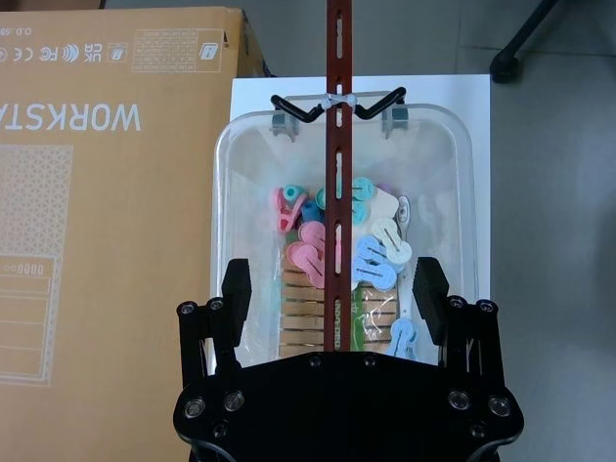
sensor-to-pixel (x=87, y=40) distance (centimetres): 53.8
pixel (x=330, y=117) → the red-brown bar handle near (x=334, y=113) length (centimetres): 0.5
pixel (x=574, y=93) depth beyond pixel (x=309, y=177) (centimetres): 54.6
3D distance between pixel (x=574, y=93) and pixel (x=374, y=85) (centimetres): 80.0
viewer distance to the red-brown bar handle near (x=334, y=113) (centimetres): 28.2
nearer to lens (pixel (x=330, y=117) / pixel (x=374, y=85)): pixel (x=330, y=117)
